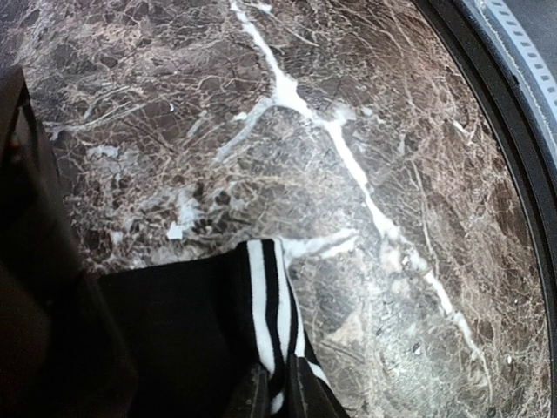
what depth is the spot at (327, 178) at
I need it in inches. Number only. Answer: 4.8
At what distance from the camera does the spot at (476, 183) appear, in inches? Number only. Answer: 5.1
depth of the spot at (257, 102)
I need it in inches. Number only. Answer: 4.9
Distance of the spot at (526, 217) from the lens, in inches? Number only. Answer: 5.1
